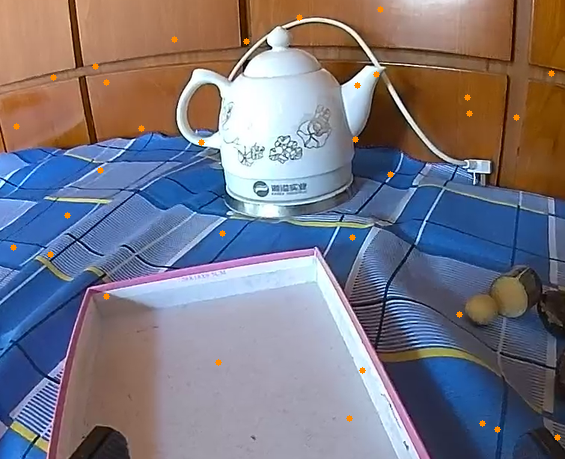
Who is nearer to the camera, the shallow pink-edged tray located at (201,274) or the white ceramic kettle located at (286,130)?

the shallow pink-edged tray

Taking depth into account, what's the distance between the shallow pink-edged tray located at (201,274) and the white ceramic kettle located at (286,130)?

180 mm

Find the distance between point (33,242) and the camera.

511 mm

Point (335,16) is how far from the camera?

581 mm

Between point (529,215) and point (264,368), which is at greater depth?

point (529,215)

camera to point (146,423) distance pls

253 mm

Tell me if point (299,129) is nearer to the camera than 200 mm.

no

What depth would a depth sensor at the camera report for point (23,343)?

304 mm

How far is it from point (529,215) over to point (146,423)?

450 mm

